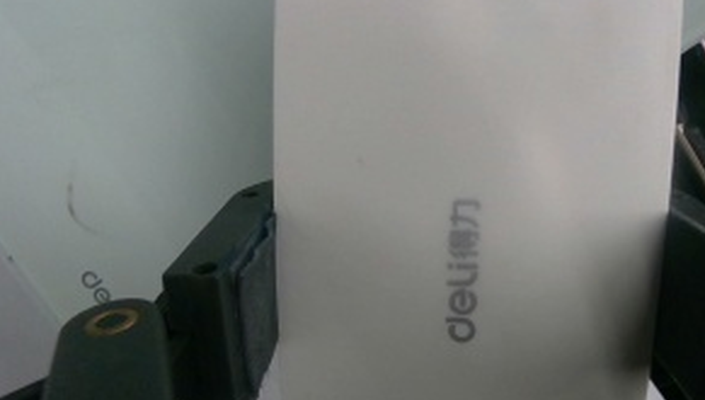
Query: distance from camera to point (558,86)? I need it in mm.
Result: About 81 mm
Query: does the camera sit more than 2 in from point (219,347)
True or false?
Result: True
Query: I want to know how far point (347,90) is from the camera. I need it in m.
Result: About 0.087 m
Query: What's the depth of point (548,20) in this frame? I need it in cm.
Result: About 8.1 cm
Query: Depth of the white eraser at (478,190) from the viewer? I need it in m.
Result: About 0.084 m
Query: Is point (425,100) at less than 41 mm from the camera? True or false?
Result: False
